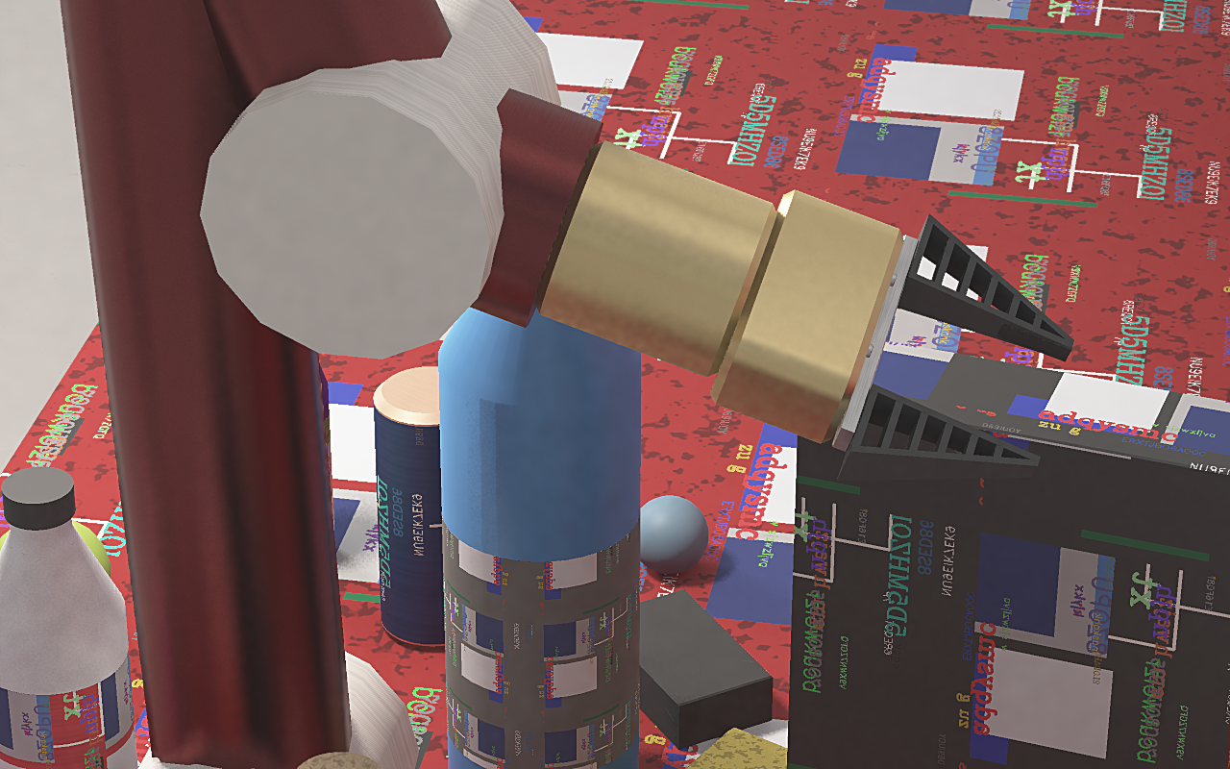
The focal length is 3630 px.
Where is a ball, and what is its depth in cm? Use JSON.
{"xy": [672, 534], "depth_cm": 182.4}
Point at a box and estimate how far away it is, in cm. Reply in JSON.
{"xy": [697, 674], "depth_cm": 172.4}
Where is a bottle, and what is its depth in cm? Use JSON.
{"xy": [540, 545], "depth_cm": 156.7}
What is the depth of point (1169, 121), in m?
2.311
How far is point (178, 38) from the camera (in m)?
1.286
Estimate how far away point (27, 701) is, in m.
1.538
